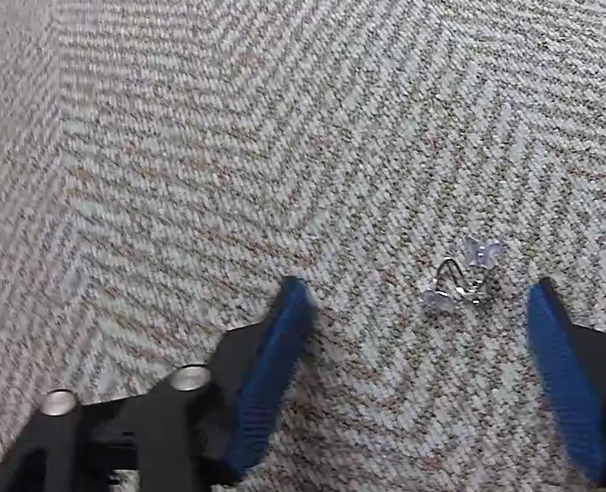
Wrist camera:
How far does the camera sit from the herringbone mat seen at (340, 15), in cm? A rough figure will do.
16 cm

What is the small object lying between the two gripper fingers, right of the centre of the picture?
A small metal ring-like item with clear butterfly-shaped pieces

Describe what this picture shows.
A black gripper with blue-padded fingers is held over a woven beige and grey surface, with a small shiny wire item with clear decorations between the fingers.

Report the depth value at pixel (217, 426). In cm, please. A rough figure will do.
8 cm

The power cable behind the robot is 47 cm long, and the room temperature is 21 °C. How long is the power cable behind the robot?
47 cm

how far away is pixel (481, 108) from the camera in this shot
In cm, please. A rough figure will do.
14 cm

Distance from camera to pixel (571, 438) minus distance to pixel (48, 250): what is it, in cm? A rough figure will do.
-8 cm

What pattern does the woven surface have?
It has a zigzag herringbone pattern.

